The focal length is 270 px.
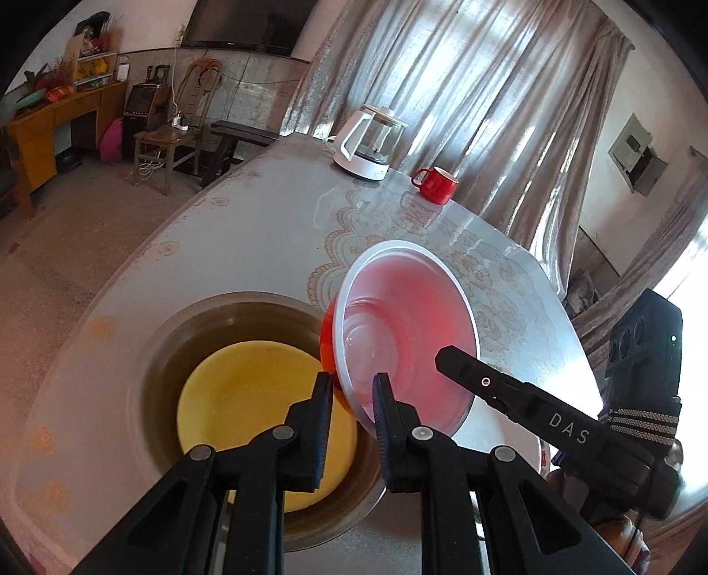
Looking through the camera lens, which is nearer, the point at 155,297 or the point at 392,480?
the point at 392,480

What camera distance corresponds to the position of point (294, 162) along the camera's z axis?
50.1 centimetres

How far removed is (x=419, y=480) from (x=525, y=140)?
189.5 cm

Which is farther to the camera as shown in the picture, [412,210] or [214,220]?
[412,210]

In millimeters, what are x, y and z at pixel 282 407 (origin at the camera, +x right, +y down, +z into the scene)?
(-49, 71, 183)

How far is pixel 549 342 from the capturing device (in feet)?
1.559

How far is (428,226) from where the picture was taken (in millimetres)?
543

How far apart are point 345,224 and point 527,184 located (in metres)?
1.585

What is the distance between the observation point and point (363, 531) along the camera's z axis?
155 mm

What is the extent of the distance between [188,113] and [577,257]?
11.442 ft

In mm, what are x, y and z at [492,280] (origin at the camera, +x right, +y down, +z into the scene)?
(298, -59, 519)

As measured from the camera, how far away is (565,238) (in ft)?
4.602

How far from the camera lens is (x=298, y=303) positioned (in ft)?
0.680

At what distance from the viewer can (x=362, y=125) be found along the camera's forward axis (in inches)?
18.40

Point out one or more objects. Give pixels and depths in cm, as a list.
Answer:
- metal basin (166, 383): 13.4 cm
- table (275, 230): 33.3 cm
- red bowl (407, 327): 19.0 cm
- yellow plate (248, 398): 17.5 cm
- kettle (367, 146): 53.1 cm

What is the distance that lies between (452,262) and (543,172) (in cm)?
148.8

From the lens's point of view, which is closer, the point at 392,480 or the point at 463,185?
the point at 392,480

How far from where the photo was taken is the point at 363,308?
17.9 cm
